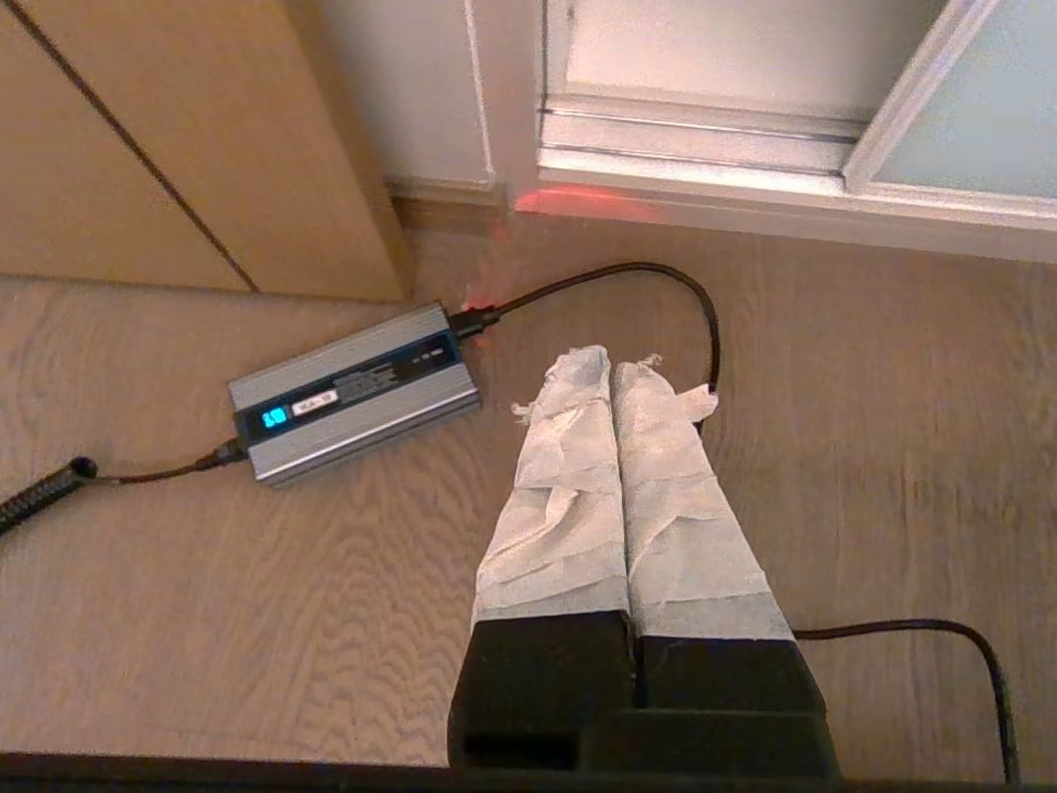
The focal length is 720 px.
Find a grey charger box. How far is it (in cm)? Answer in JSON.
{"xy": [380, 383], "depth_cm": 71.1}
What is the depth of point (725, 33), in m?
0.800
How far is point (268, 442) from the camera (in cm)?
69.2
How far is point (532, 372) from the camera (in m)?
0.770
